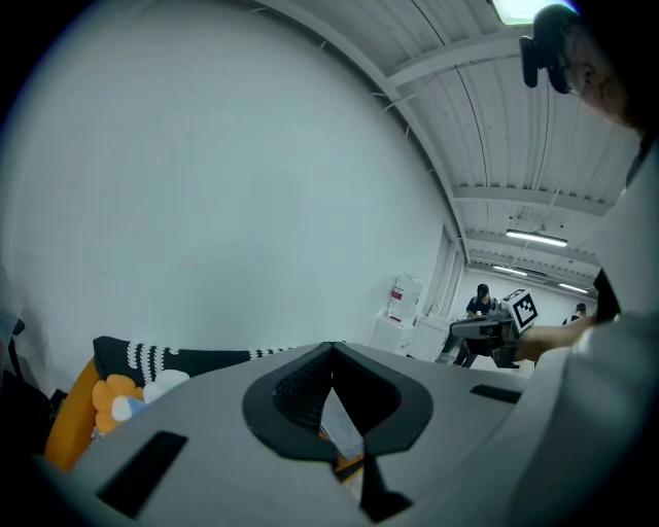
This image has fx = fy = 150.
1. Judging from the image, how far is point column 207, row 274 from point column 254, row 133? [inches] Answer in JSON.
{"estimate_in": 26.5}
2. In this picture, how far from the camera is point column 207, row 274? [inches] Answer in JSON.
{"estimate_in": 22.2}
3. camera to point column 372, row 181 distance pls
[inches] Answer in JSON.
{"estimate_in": 40.9}
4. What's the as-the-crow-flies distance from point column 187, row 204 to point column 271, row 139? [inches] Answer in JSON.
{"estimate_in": 18.9}
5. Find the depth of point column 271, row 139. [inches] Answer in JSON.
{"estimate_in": 23.6}
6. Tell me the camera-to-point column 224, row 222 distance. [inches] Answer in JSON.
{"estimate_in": 22.6}
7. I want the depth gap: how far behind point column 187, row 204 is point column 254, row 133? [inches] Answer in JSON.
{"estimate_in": 3.1}
